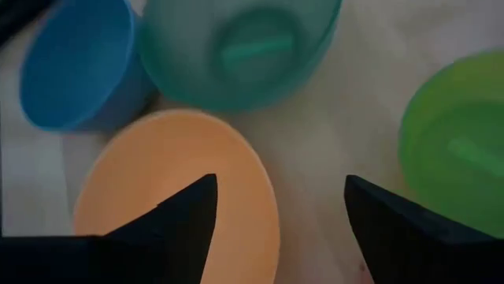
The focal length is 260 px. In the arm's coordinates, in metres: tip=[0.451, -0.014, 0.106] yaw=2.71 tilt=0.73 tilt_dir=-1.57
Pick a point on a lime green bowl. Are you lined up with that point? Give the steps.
Lime green bowl: pixel (452, 128)
Spot straight below the gripper: (313, 201)
Gap right in the picture ≈ 0.104 m
Gap up in the picture ≈ 0.050 m
Picture right, in the arm's axes = (cos(yaw), sin(yaw)) = (cos(2.71), sin(2.71)) = (-0.908, 0.418)
Picture up, in the arm's axes = (-sin(yaw), cos(yaw)) = (-0.418, -0.908)
Move = gap right × picture right + gap up × picture up = 0.104 × (-0.908, 0.418) + 0.050 × (-0.418, -0.908) = (-0.115, -0.002) m
New position = tip + move = (0.451, -0.014) + (-0.115, -0.002) = (0.336, -0.016) m
Length of the move = √((-0.115)² + (-0.002)²) = 0.115 m
Lined up (within 0.02 m)? 0.115 ≥ 0.02, so no
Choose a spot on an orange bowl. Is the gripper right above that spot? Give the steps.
Orange bowl: pixel (179, 145)
Spot straight below the gripper: (313, 201)
Gap right in the picture ≈ -0.113 m
Gap up in the picture ≈ 0.050 m
Picture right, in the arm's axes = (cos(yaw), sin(yaw)) = (cos(2.71), sin(2.71)) = (-0.908, 0.418)
Picture up, in the arm's axes = (-sin(yaw), cos(yaw)) = (-0.418, -0.908)
Move = gap right × picture right + gap up × picture up = -0.113 × (-0.908, 0.418) + 0.050 × (-0.418, -0.908) = (0.082, -0.093) m
New position = tip + move = (0.451, -0.014) + (0.082, -0.093) = (0.533, -0.107) m
Length of the move = √(0.082² + (-0.093)²) = 0.124 m
Lined up (within 0.02 m)? 0.124 ≥ 0.02, so no
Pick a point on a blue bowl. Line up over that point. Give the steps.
Blue bowl: pixel (87, 84)
Spot straight below the gripper: (313, 201)
Gap right in the picture ≈ -0.252 m
Gap up in the picture ≈ 0.138 m
Picture right, in the arm's axes = (cos(yaw), sin(yaw)) = (cos(2.71), sin(2.71)) = (-0.908, 0.418)
Picture up, in the arm's axes = (-sin(yaw), cos(yaw)) = (-0.418, -0.908)
Move = gap right × picture right + gap up × picture up = -0.252 × (-0.908, 0.418) + 0.138 × (-0.418, -0.908) = (0.171, -0.231) m
New position = tip + move = (0.451, -0.014) + (0.171, -0.231) = (0.622, -0.245) m
Length of the move = √(0.171² + (-0.231)²) = 0.287 m
Lined up already (within 0.02 m)? 0.287 ≥ 0.02, so no
